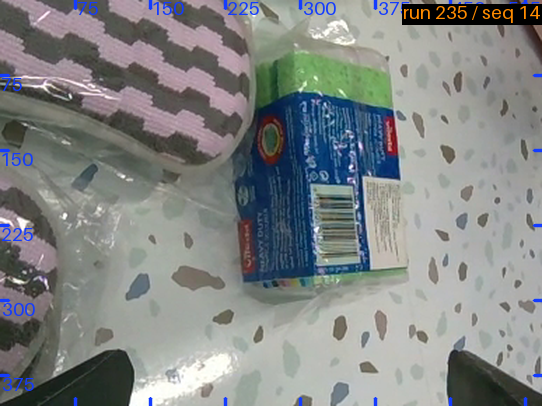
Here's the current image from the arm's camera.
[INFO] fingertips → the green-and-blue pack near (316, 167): 14 cm
